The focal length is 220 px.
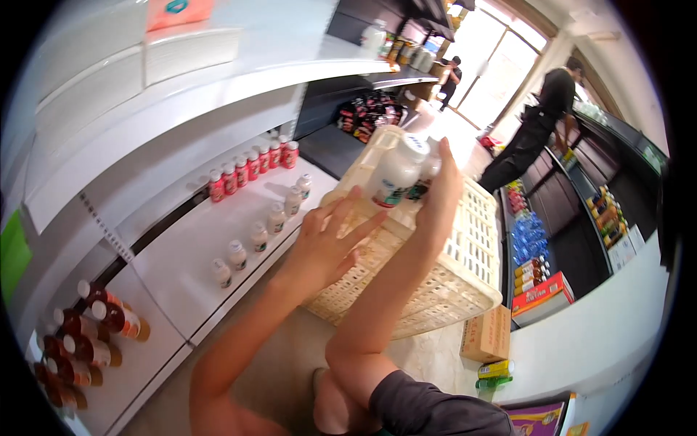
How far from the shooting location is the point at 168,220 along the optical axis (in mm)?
644

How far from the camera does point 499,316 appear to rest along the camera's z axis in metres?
0.849

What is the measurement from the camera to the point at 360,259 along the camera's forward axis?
42.3 centimetres

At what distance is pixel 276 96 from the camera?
0.728 metres

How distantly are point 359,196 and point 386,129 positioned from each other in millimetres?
303

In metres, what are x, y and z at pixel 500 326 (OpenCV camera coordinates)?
(0.855, 0.573, 0.810)

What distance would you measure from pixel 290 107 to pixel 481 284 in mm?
880

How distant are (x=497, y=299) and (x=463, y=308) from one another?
83mm

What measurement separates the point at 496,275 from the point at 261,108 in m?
0.874

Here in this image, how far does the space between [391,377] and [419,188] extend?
11.12 inches

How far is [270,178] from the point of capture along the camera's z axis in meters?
0.914

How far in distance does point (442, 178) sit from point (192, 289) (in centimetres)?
69.4

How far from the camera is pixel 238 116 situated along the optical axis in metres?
0.664

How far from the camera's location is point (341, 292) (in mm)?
562

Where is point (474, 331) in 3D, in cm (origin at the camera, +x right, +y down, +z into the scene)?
(67.6, 56.2, 81.6)

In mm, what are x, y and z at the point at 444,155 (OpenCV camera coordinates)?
(146, -80, 264)

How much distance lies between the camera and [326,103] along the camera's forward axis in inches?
42.89

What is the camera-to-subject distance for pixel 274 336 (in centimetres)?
71.2
